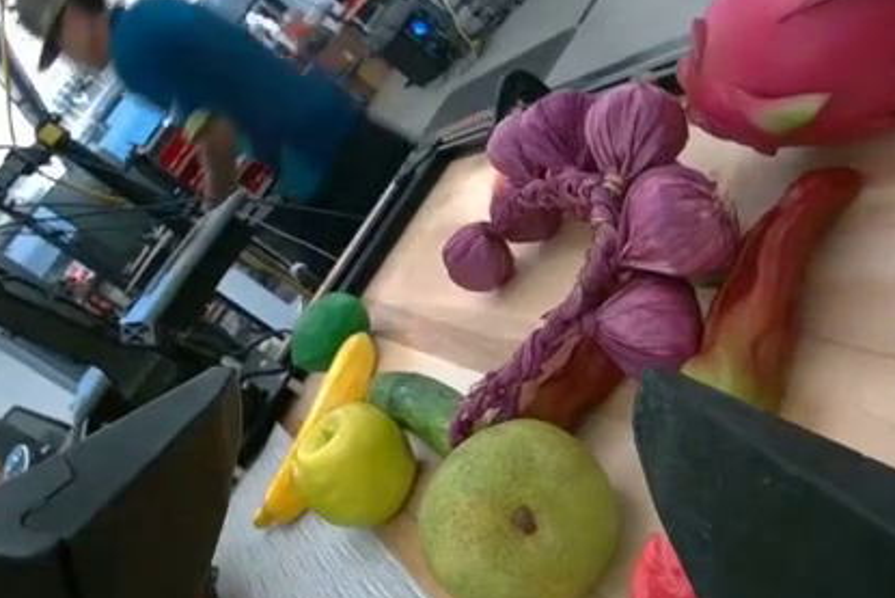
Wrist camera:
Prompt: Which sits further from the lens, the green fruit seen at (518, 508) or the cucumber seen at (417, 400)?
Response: the cucumber

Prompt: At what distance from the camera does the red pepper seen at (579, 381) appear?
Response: approximately 32.7cm

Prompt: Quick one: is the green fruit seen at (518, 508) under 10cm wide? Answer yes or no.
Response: yes

